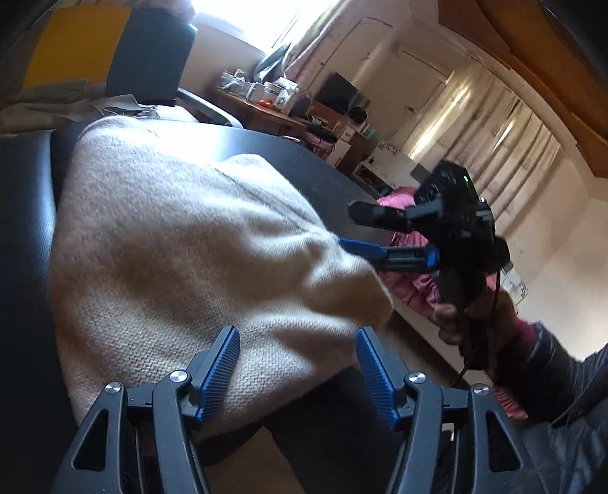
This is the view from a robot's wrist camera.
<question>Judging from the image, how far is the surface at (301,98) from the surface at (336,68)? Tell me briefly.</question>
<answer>~0.67 m</answer>
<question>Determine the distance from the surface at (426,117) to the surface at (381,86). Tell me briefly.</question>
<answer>The distance is about 0.68 m.</answer>
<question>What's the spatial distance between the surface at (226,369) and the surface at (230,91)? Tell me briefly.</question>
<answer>roughly 1.55 m</answer>
